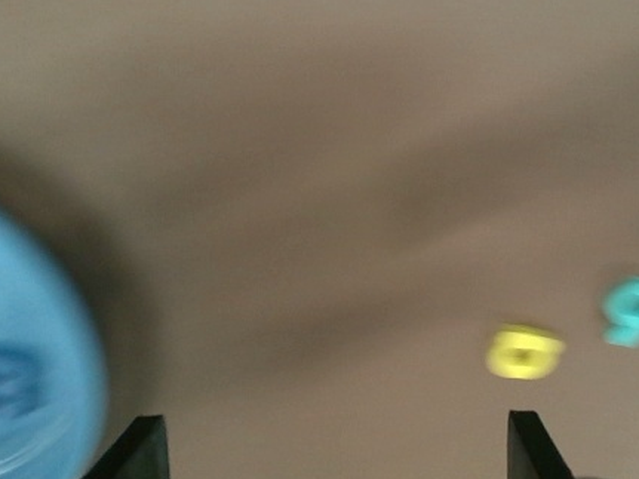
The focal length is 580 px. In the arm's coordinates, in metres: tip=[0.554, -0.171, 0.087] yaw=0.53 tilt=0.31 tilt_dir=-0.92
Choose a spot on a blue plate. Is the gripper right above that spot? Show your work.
Blue plate: pixel (2, 362)
Spot straight below the gripper: (344, 265)
Offset right in the image ≈ -0.153 m
Offset up in the image ≈ -0.037 m
Image right, in the arm's axes = (cos(yaw), sin(yaw)) = (cos(0.53), sin(0.53)) = (0.863, 0.506)
Image up, in the arm's axes = (-sin(yaw), cos(yaw)) = (-0.506, 0.863)
Move = offset right × image right + offset up × image up = -0.153 × (0.863, 0.506) + (-0.037) × (-0.506, 0.863) = (-0.113, -0.109) m
Target = tip + move = (0.554, -0.171) + (-0.113, -0.109) = (0.441, -0.280) m
Distance to move = √((-0.113)² + (-0.109)²) = 0.157 m
Lined up (within 0.02 m)? 0.157 ≥ 0.02, so no
